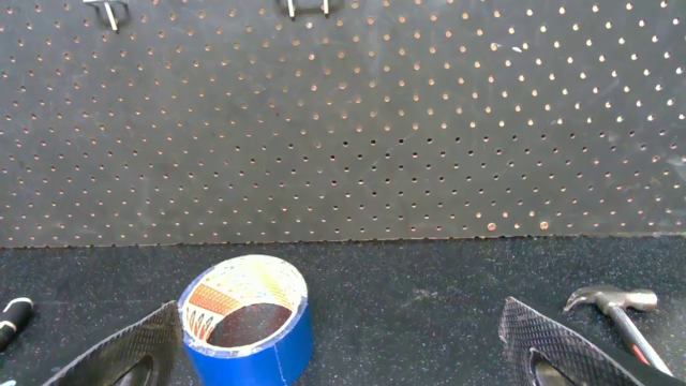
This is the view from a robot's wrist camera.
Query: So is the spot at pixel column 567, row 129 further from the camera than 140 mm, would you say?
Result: Yes
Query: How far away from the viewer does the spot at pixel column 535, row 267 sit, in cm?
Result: 31.9 cm
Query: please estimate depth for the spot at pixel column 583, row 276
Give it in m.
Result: 0.307 m
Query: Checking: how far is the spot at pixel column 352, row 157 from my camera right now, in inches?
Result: 13.1 in
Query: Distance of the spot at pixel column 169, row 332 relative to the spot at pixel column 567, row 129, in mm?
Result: 344 mm
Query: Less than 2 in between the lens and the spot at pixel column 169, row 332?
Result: No
